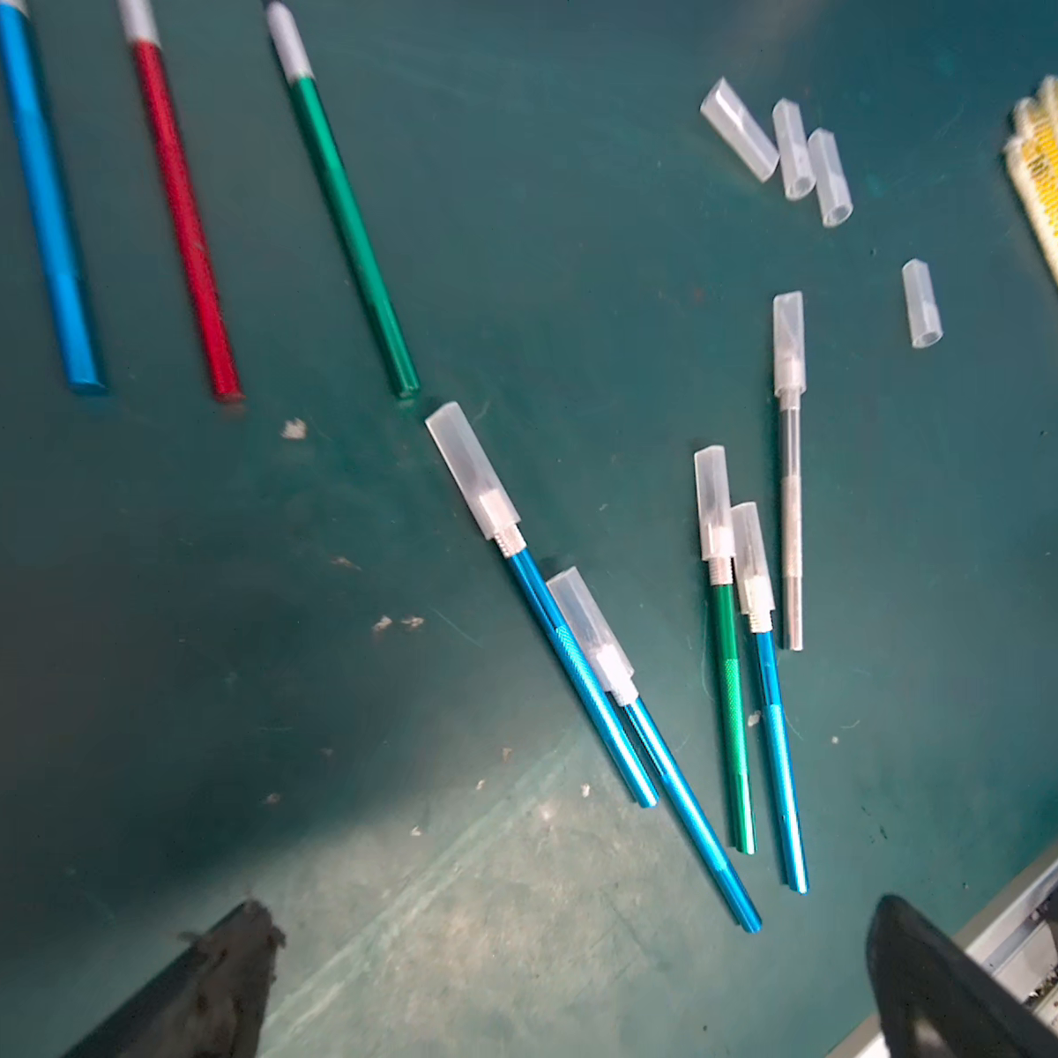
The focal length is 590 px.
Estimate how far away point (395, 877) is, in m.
0.167
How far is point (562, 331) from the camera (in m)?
0.208
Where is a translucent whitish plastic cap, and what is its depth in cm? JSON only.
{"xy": [595, 637], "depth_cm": 19.5}
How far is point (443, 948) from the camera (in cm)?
17.0
